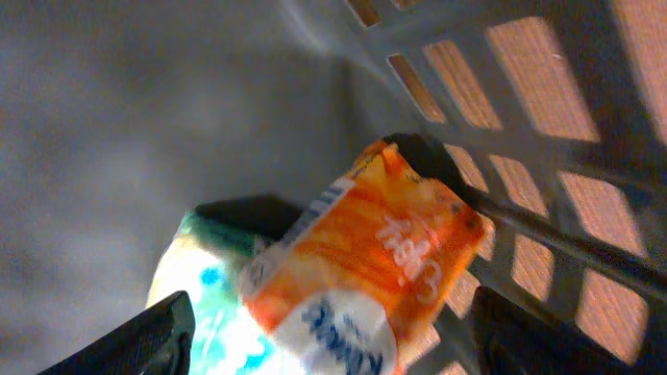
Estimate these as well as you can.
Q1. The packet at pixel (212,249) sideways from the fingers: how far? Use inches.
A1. 1.8 inches left.

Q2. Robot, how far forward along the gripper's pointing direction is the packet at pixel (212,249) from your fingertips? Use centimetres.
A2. Roughly 3.6 centimetres.

